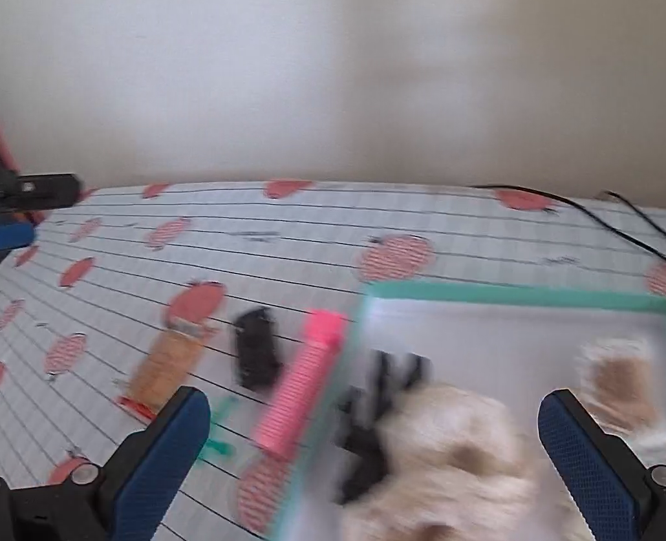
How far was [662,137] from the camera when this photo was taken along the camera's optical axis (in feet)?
0.98

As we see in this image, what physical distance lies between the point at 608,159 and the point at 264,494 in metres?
0.46

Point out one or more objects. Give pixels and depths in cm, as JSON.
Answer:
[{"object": "cream plush toy", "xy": [448, 490], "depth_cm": 14.4}]

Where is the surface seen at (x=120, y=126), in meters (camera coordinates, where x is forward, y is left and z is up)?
(0.698, 0.443, 0.294)

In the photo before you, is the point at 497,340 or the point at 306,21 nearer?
the point at 497,340

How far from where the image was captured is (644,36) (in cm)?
24.5

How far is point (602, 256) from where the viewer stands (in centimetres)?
27.8

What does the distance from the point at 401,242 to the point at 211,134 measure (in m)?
0.41

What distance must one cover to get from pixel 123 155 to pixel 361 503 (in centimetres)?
84.0

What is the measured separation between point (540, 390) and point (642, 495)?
0.599 feet

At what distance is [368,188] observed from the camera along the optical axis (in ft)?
1.44

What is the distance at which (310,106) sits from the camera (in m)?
0.49

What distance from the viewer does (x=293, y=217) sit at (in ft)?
1.44

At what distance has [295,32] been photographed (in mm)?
427

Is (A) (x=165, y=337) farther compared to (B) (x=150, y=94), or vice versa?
(B) (x=150, y=94)

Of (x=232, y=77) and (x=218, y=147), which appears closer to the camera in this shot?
(x=232, y=77)

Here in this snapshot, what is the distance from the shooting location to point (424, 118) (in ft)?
1.43

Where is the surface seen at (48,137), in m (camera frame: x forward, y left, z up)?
(0.883, 0.831, 0.379)
